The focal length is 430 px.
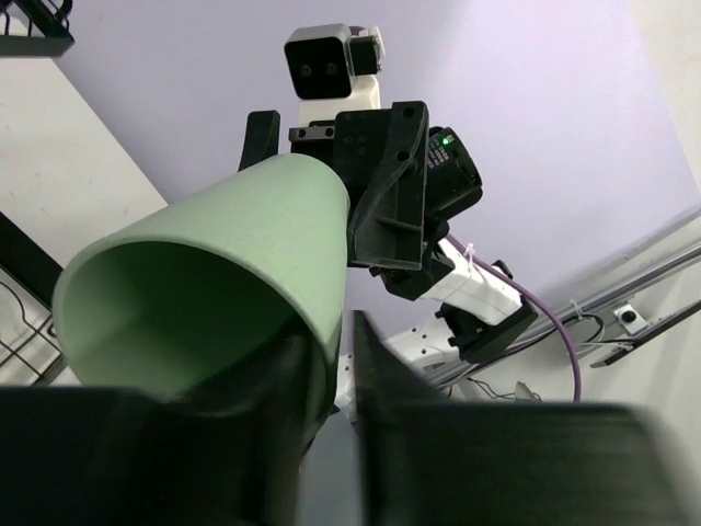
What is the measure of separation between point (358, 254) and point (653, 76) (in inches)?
34.02

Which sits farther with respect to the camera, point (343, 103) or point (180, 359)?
point (343, 103)

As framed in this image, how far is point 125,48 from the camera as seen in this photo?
77.4 cm

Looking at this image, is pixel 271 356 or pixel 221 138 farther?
pixel 221 138

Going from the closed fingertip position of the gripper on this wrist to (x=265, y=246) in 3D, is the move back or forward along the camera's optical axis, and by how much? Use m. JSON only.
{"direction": "back", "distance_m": 0.032}

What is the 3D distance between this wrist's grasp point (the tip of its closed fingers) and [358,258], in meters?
0.05

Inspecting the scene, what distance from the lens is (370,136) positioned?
0.905 feet

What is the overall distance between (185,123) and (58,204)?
312 millimetres

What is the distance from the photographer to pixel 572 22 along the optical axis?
0.74 meters

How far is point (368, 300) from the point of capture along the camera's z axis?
35.99 inches

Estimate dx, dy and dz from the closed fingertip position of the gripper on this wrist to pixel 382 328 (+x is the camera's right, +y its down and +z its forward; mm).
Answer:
(79, 117, 783)

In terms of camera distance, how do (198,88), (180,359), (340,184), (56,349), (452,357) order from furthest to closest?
(198,88)
(452,357)
(56,349)
(340,184)
(180,359)

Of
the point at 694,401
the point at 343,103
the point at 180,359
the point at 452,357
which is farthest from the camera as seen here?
the point at 694,401

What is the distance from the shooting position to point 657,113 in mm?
792

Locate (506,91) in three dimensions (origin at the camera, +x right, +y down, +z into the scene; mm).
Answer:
(291, -321, 785)

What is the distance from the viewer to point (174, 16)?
2.472ft

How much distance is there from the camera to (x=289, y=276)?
115 mm

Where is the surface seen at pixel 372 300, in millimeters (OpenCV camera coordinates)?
(51, 74, 914)

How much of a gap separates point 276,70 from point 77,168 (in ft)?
1.22

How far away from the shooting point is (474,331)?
57.3 cm

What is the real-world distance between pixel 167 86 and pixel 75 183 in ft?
0.91

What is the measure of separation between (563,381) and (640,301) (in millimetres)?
243

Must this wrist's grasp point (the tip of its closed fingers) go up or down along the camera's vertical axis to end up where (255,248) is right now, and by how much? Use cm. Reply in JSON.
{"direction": "up", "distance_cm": 2.2}

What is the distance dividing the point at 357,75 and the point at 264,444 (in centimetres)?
28.1

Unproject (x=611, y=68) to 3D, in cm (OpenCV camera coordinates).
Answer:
(47.6, -35.7, 76.8)

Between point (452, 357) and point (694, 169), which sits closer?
point (452, 357)

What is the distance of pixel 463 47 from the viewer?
0.76 metres
